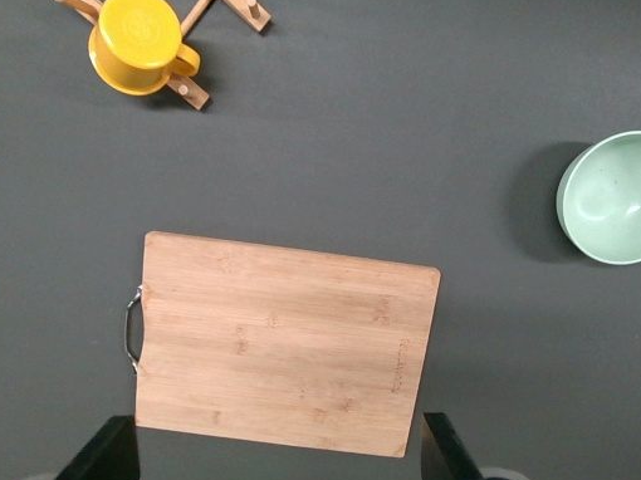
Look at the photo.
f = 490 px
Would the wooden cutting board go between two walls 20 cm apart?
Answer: no
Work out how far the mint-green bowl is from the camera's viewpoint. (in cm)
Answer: around 52.5 cm
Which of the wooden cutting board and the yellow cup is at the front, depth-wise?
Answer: the yellow cup
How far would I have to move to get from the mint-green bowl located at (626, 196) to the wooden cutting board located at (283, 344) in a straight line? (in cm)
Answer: around 41.2 cm
